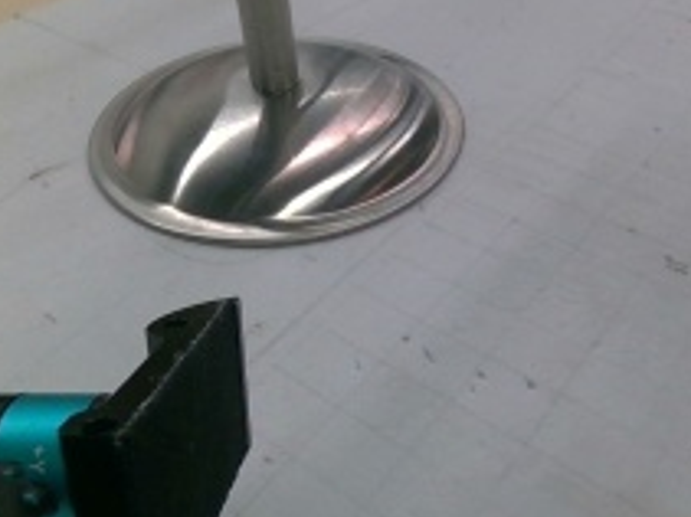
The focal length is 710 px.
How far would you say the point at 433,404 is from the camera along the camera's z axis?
195 millimetres

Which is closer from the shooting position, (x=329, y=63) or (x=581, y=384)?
(x=581, y=384)

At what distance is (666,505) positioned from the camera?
16.8 cm

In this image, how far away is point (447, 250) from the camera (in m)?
0.243

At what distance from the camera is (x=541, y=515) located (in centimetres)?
16.8

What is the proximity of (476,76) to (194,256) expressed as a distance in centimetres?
16.4

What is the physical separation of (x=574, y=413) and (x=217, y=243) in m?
0.132

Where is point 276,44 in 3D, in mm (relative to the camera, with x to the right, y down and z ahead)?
(-25, -80, 275)

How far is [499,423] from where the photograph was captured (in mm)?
189

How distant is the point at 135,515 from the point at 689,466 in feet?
0.510

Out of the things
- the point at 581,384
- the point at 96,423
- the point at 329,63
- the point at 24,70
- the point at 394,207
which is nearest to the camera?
the point at 96,423

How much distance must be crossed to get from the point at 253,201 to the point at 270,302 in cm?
4.6

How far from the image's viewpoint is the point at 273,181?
0.868ft

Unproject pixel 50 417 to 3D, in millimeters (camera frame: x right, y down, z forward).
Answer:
(-31, 17, 78)

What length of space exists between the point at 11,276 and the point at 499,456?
16.8 centimetres

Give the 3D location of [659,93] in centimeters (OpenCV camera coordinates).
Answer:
(14.3, -7.5, 31.6)

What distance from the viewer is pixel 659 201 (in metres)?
0.259

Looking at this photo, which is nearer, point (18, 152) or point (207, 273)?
point (207, 273)

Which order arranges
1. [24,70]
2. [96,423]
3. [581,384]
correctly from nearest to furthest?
[96,423] → [581,384] → [24,70]

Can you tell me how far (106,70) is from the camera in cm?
34.6

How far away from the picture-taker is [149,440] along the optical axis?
75mm

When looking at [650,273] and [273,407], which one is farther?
[650,273]

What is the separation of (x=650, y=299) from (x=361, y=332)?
0.307 feet
